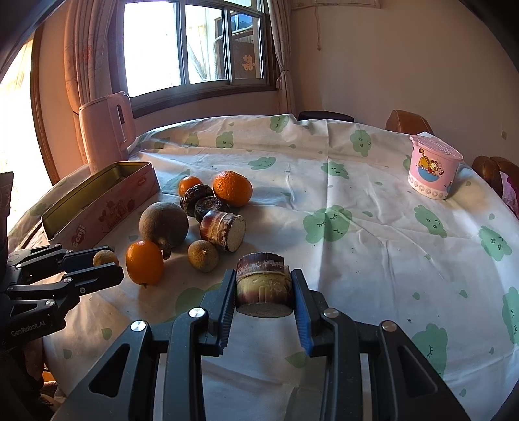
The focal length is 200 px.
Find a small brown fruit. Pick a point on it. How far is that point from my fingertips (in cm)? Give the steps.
Where the fingertips would meet: at (263, 278), depth ~ 12.9 cm
Small brown fruit: at (202, 255), depth ~ 15.0 cm
Forward = object depth - fingertip depth = 15.0 - 12.9 = 2.1 cm
Right of the fingertips ~ -4.7 cm
Down from the fingertips ~ -1.2 cm
Total distance = sqrt(forward**2 + right**2 + down**2) = sqrt(2.1**2 + (-4.7)**2 + (-1.2)**2) = 5.3 cm
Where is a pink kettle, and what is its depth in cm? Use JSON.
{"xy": [107, 123], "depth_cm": 36.2}
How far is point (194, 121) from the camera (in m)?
0.452
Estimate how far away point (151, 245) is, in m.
0.149
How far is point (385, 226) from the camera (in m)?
0.191
